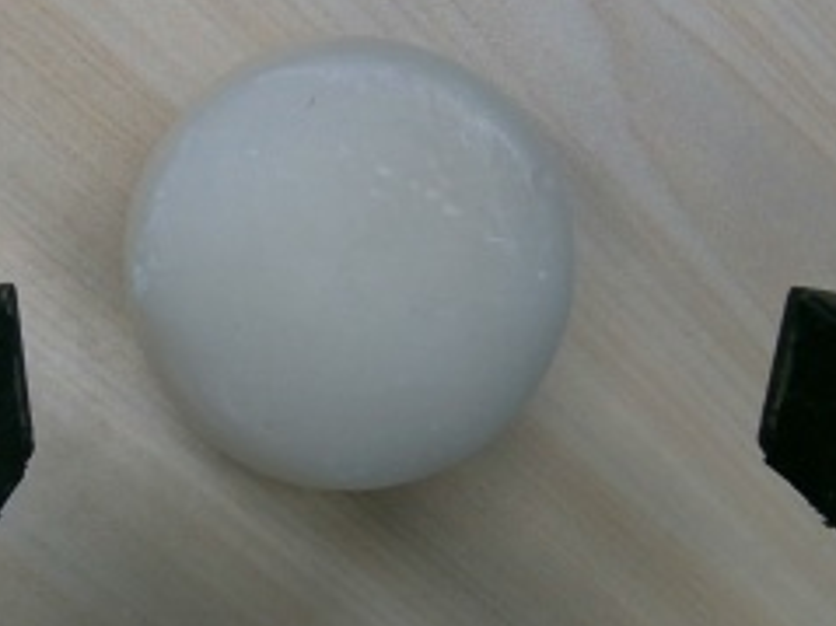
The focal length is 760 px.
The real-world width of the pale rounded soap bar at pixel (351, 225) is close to 6.1 centimetres.
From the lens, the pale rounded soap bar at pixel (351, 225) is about 10.1 centimetres away.
